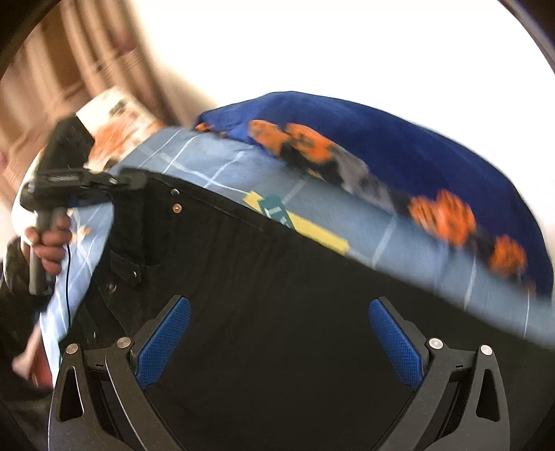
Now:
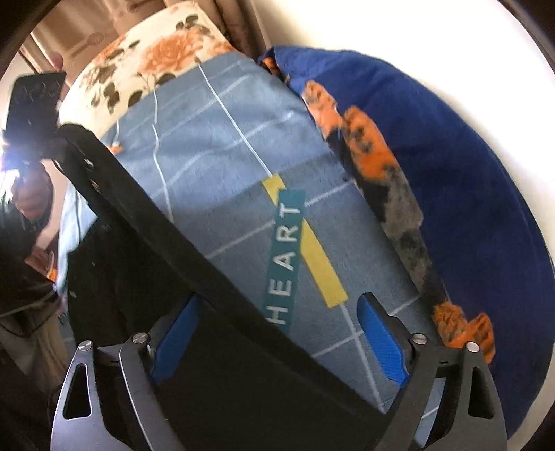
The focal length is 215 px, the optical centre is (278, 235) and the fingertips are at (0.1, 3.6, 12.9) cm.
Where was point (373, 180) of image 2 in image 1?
[324, 161]
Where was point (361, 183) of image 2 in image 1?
[316, 168]
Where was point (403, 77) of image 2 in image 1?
[312, 96]
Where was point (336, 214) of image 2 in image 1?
[308, 198]
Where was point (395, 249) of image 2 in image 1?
[360, 196]
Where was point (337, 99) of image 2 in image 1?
[276, 123]
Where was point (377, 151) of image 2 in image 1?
[318, 142]
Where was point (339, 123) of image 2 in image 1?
[284, 138]
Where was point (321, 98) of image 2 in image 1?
[265, 127]
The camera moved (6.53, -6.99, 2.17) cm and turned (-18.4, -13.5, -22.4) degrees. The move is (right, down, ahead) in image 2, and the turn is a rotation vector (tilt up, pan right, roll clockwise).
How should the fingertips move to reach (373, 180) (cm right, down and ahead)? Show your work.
In image 1: (324, 161)
Lens distortion: small
Corrected for the turn = (324, 161) rotated by (18.4, 13.5, 22.4) degrees = (444, 102)
Disparity in y = 102 - 180 = -78 px
Pixels from centre = 102 - 235 = -133 px
Depth = (focal length * move down - pixels from centre * move ahead) / disparity = (215 * (-6.99) - (-133) * 2.17) / (-78) = (-1502.85 - (-288.61)) / (-78) = -1214.24 / (-78) = 15.6 cm
Right of the camera ~ 7.6 cm
Down from the camera ~ -4.3 cm
From the fingertips = (right, down, depth) - fingertips = (7.6, -4.3, 15.6) - (0.1, 3.6, 12.9) = (7.5, -7.9, 2.7) cm
Between the fingers? no
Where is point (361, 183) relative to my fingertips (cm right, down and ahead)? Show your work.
In image 1: (316, 168)
Lens distortion: small
Corrected for the turn = (316, 168) rotated by (18.4, 13.5, 22.4) degrees = (428, 109)
Disparity in y = 109 - 183 = -74 px
Pixels from centre = 109 - 235 = -126 px
Depth = (focal length * move down - pixels from centre * move ahead) / disparity = (215 * (-6.99) - (-126) * 2.17) / (-74) = (-1502.85 - (-273.42)) / (-74) = -1229.43 / (-74) = 16.6 cm
Right of the camera ~ 7.0 cm
Down from the camera ~ -4.3 cm
From the fingertips = (right, down, depth) - fingertips = (7.0, -4.3, 16.6) - (0.1, 3.6, 12.9) = (6.9, -7.9, 3.7) cm
Between the fingers? no
